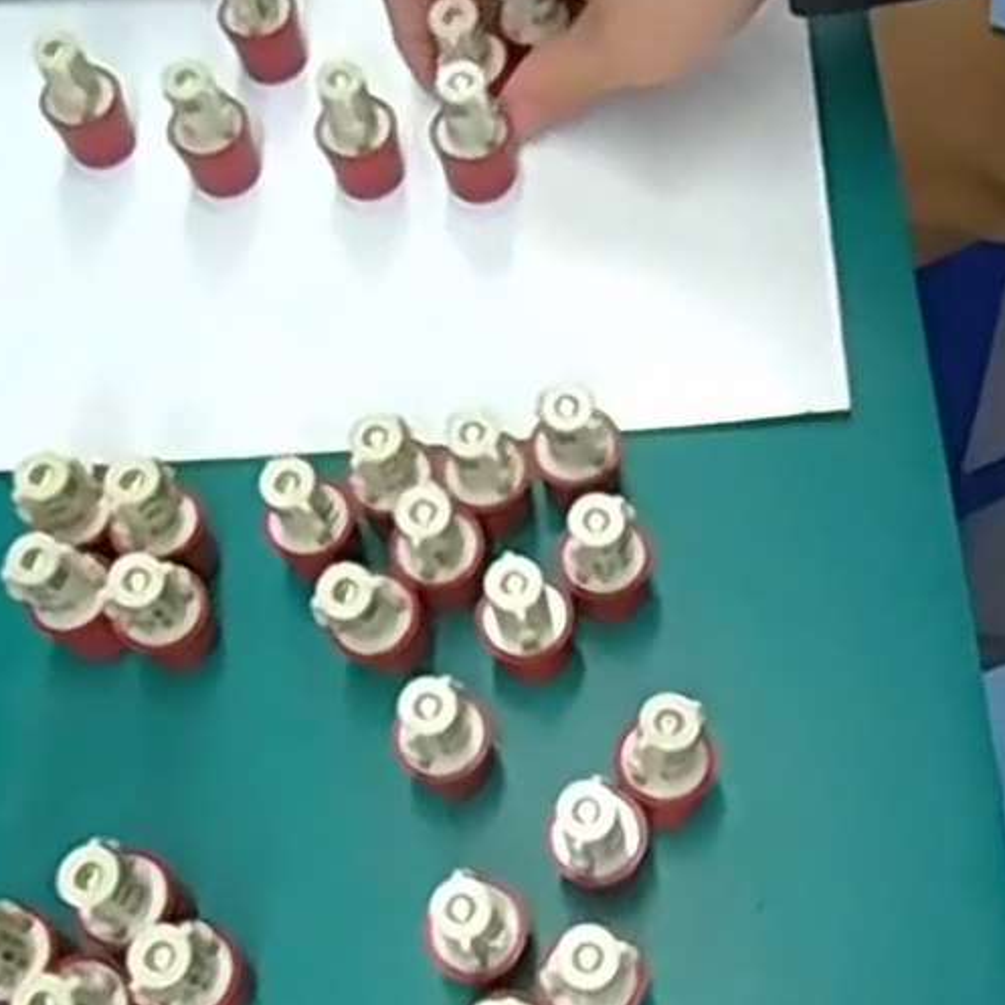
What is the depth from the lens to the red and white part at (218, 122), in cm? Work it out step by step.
Edges: (171, 66), (248, 191)
Real size across the line of sight ≈ 4.3 cm
Apparent size = √((248 − 171)² + (191 − 66)²) = 147 px
Focal length ≈ 1540 px
Distance from the camera = focal length × real size ÷ apparent size = 1540 × 4.3 ÷ 147 = 45.0 cm
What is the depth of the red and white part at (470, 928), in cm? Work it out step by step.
Edges: (470, 870), (470, 988)
Real size across the line of sight ≈ 2.7 cm
Apparent size = 988 − 870 = 118 px
Distance from the camera = focal length × real size ÷ apparent size = 1540 × 2.7 ÷ 118 = 35.2 cm
